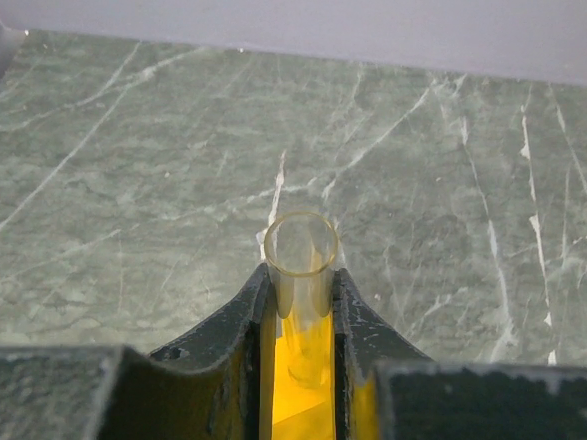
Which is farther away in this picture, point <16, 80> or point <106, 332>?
Point <16, 80>
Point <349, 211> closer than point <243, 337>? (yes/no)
No
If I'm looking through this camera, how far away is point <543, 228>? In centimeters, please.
34.8 cm
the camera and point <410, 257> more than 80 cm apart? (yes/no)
No
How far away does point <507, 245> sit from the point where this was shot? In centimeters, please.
34.3 cm
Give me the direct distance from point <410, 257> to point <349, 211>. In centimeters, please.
6.3 cm
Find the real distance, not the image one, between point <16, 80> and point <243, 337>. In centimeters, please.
45.6 cm
